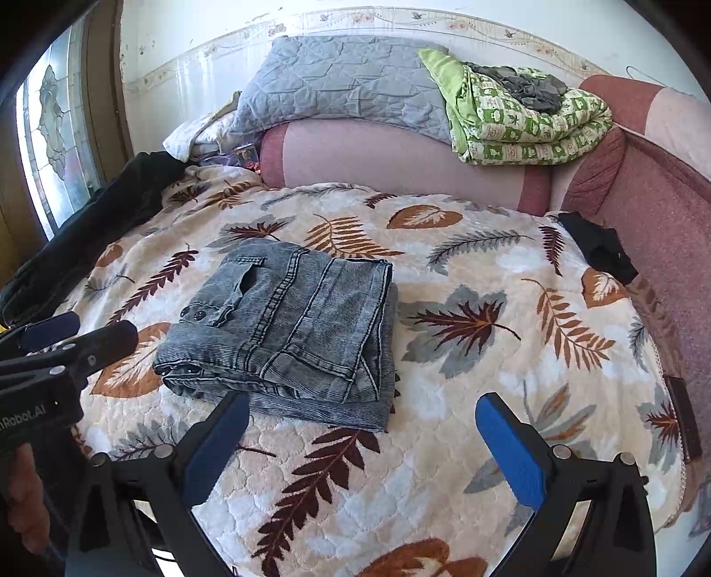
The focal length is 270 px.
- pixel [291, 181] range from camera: 64.6 centimetres
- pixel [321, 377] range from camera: 21.8 centimetres
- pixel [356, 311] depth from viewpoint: 27.5 centimetres
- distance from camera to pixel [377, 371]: 24.1 centimetres
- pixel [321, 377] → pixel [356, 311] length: 8.3 centimetres
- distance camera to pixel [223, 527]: 15.0 centimetres
